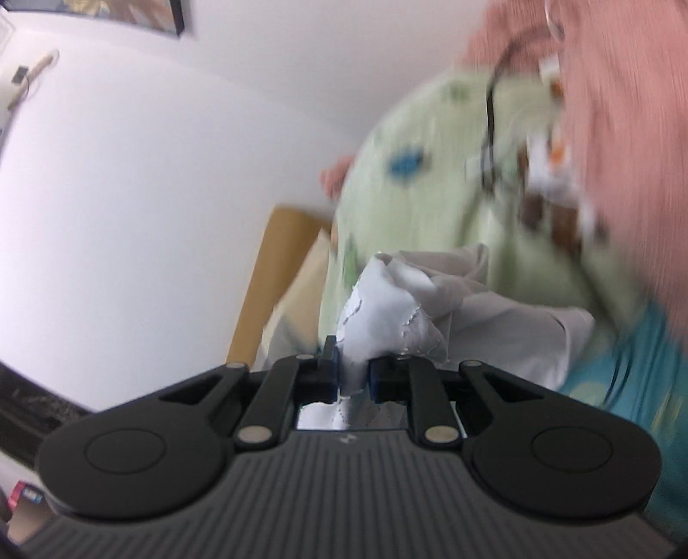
What distance separates the white garment located at column 387, row 310 from pixel column 544, row 295? In inches, please. Write "NOT_FOUND" for anything that's not in the picture.
Answer:
Best guess: 8.0 inches.
is the camera less than 30 inches away from pixel column 179, row 291
Yes or no?
Answer:
No.
Is pixel column 223, row 36 in front of pixel column 114, row 254, as seen from the camera? Yes or no?
Answer:
Yes.
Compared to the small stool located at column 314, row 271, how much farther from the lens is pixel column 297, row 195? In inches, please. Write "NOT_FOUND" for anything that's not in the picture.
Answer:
NOT_FOUND
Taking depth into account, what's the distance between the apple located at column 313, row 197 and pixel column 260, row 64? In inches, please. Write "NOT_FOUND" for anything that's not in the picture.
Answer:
NOT_FOUND
